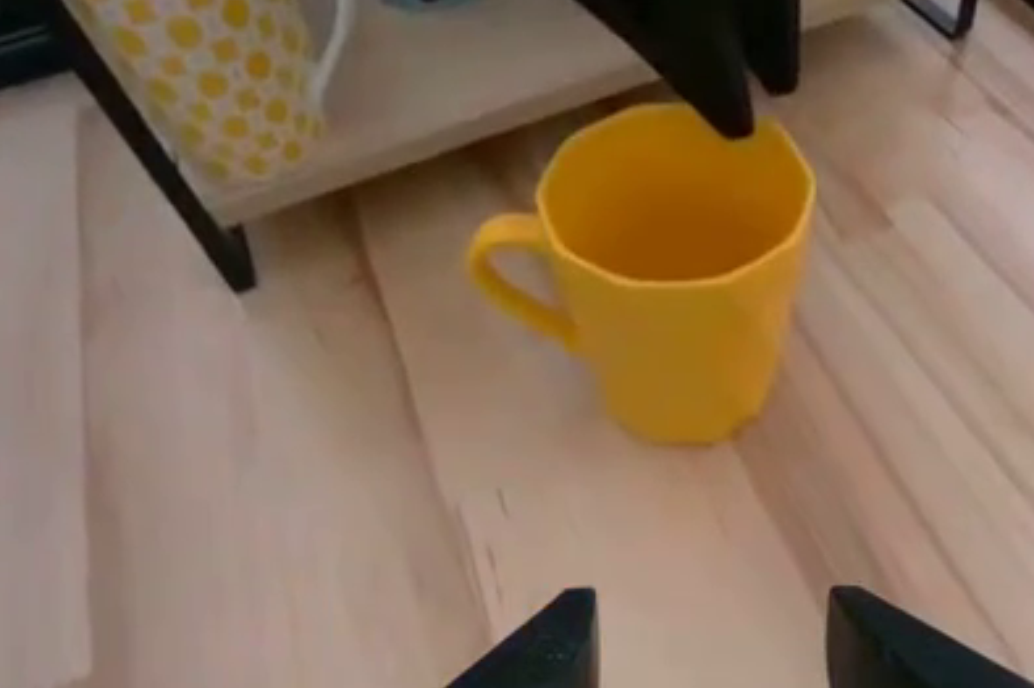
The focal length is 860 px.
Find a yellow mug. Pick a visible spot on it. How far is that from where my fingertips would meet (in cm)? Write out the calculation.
Where the fingertips would meet: at (725, 618), depth ≈ 10.9 cm
Yellow mug: at (667, 221), depth ≈ 31.7 cm
Forward = object depth - fingertip depth = 31.7 - 10.9 = 20.8 cm
Right of the fingertips ≈ -0.1 cm
Down from the fingertips ≈ -11.1 cm
Distance = sqrt(forward^2 + right^2 + down^2) = sqrt(20.8^2 + (-0.1)^2 + (-11.1)^2) = 23.6 cm
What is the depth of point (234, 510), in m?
0.340
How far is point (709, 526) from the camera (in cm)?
32.0
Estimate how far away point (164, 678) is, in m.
0.304
